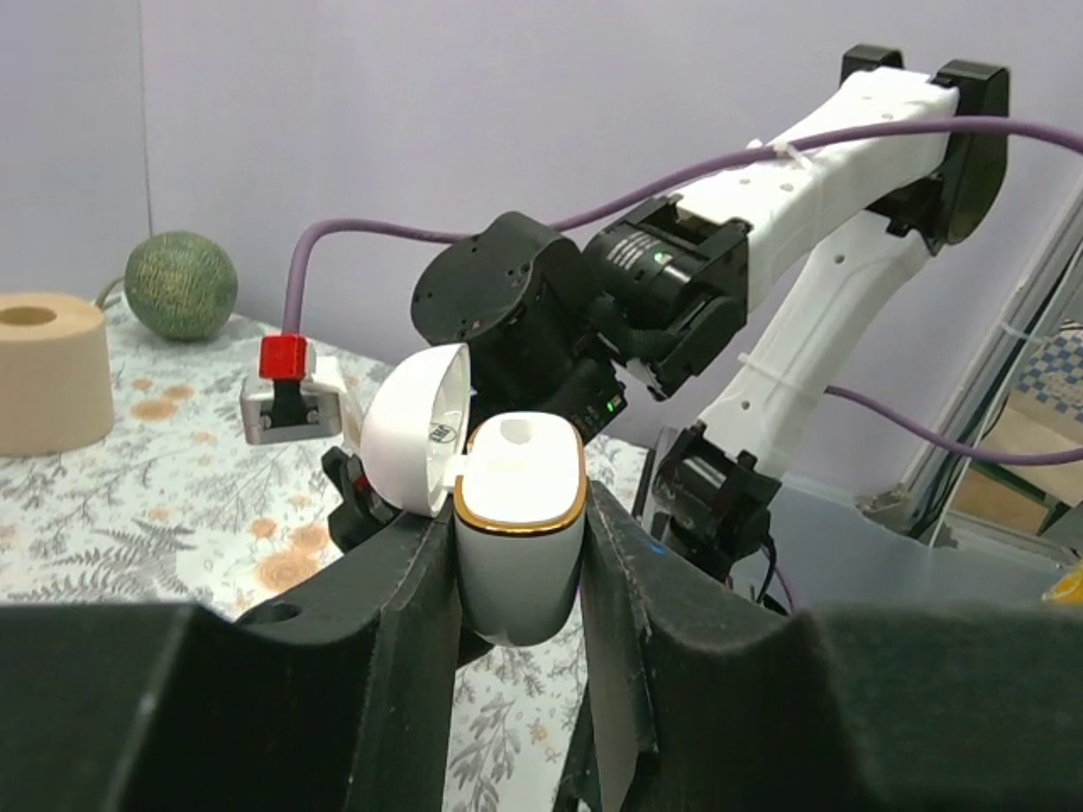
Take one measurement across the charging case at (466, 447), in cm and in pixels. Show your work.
Actual span: about 5.0 cm
Endpoints: (406, 361), (573, 599)
Apparent span = sqrt((573 - 406)^2 + (599 - 361)^2) = 291 px
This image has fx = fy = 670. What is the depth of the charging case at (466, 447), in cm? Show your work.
Distance = focal length * actual span / apparent span = 670 * 5.0 / 291 = 11.5 cm
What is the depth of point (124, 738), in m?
0.030
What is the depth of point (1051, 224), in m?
0.630
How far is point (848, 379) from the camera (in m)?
0.743
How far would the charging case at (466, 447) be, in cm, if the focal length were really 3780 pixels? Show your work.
Distance = focal length * actual span / apparent span = 3780 * 5.0 / 291 = 64.9 cm
